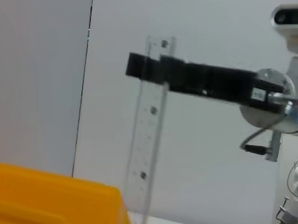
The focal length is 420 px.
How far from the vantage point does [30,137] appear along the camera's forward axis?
27.72 inches

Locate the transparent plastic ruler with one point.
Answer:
(148, 150)

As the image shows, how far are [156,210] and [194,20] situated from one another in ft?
1.225

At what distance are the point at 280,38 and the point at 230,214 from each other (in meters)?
0.335

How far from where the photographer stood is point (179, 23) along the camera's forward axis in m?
0.803

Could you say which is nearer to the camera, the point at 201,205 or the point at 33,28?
the point at 33,28

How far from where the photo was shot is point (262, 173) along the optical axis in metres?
0.779

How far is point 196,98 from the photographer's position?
0.802 m

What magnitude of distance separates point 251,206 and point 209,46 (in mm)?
306

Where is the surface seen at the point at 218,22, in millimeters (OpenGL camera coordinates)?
(129, 166, -785)

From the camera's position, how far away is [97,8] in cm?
84.0

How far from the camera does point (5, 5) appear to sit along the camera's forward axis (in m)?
0.594

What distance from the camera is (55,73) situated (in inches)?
29.66

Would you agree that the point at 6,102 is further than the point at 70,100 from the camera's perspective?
No

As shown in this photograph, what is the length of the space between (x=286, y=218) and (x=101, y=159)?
138.9cm

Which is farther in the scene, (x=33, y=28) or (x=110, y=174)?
(x=110, y=174)

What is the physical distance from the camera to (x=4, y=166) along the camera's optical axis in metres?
0.575

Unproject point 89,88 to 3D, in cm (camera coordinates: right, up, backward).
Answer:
(-12.0, 4.9, -85.4)
